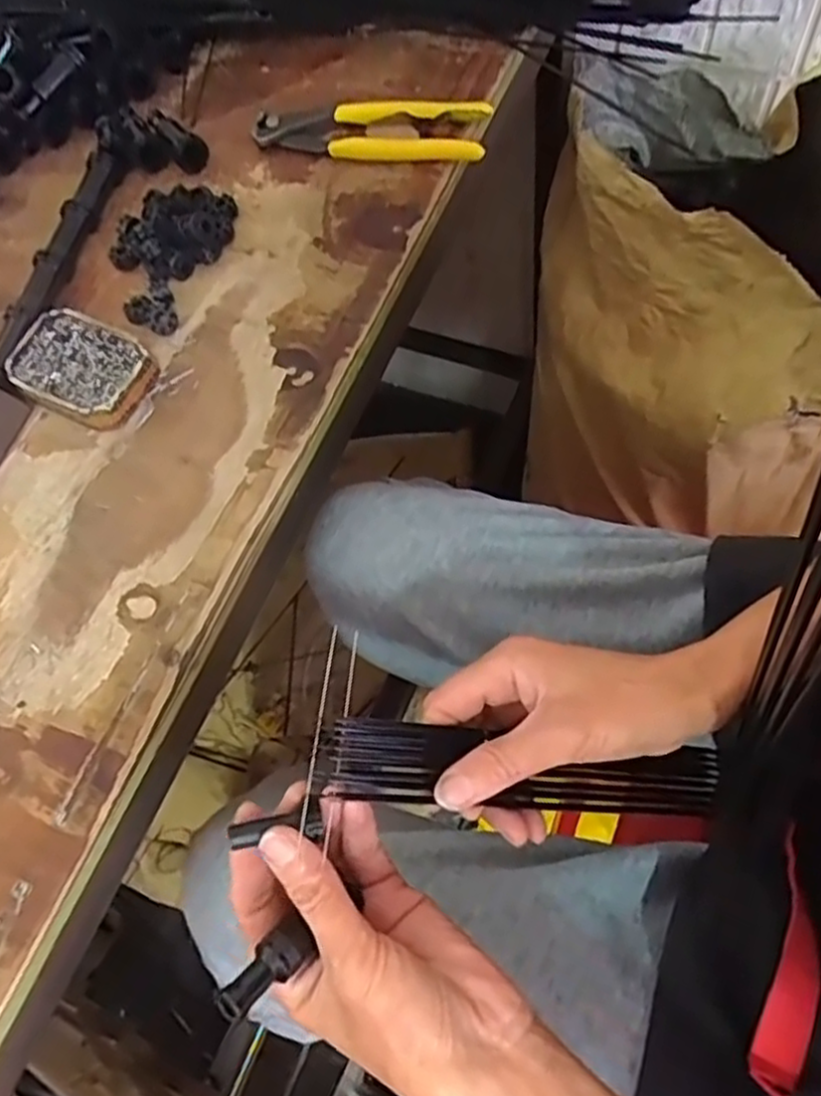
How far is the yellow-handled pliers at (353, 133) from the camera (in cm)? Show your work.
Edges: (257, 118), (490, 118)
True size across the line of sight ≈ 16.1 cm
Apparent size = 490 - 257 = 233 px
Focal length ≈ 730 px
Distance = focal length * true size / apparent size = 730 * 16.1 / 233 = 50.4 cm
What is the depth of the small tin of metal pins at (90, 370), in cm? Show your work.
Edges: (21, 340), (144, 397)
True size across the line of sight ≈ 8.5 cm
Apparent size = sqrt((144 - 21)^2 + (397 - 340)^2) = 136 px
Distance = focal length * true size / apparent size = 730 * 8.5 / 136 = 45.6 cm
